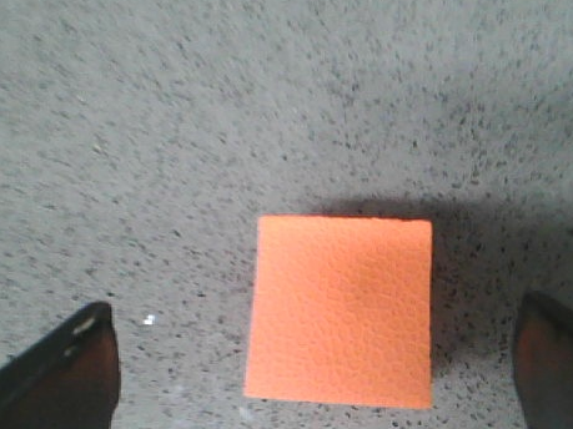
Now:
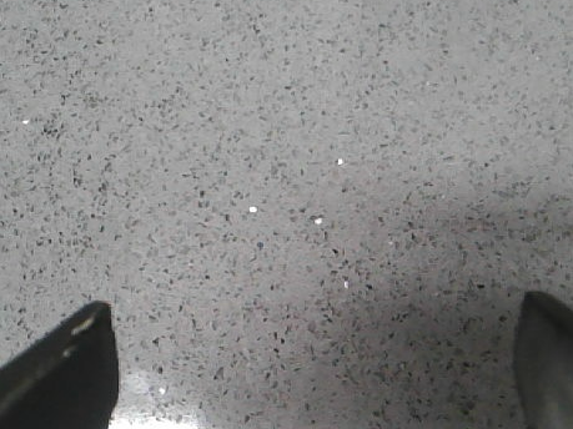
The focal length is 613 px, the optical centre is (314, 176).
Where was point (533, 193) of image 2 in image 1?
out of view
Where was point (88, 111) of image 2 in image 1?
out of view
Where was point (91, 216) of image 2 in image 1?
out of view
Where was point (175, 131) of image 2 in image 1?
out of view
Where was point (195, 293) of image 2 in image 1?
out of view
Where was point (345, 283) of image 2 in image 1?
out of view
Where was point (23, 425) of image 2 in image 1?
on the gripper
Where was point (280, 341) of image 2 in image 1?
out of view
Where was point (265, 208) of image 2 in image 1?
out of view
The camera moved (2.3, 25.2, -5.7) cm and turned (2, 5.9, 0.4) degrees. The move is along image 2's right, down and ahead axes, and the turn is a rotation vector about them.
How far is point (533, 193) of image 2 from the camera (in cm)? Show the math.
In image 1: out of view, so can't triangulate
Depth: about 26.1 cm
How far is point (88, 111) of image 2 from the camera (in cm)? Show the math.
In image 1: out of view, so can't triangulate
Depth: about 27.2 cm
